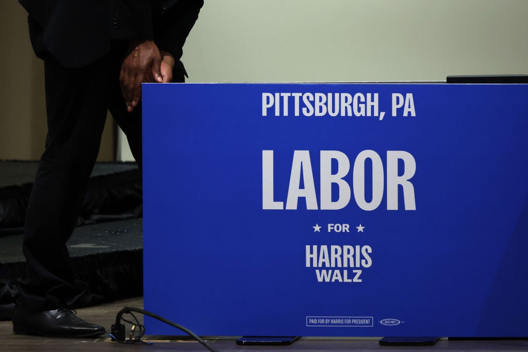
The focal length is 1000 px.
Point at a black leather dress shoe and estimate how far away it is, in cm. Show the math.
Pixel: (52, 324)
Edges: (13, 319), (104, 331)
Size in pixels = √((104 - 13)² + (331 - 319)²) = 92 px
Real size ≈ 28.2 cm
Distance from the camera = focal length × real size / size in pixels = 1000 × 28.2 / 92 = 306.5 cm
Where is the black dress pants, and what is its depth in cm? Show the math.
Pixel: (69, 173)
Edges: (37, 308), (115, 43)
Size in pixels = √((115 - 37)² + (308 - 43)²) = 276 px
Real size ≈ 85.0 cm
Distance from the camera = focal length × real size / size in pixels = 1000 × 85.0 / 276 = 308.0 cm
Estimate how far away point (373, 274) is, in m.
2.882
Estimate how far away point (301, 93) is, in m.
2.885
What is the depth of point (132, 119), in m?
3.149
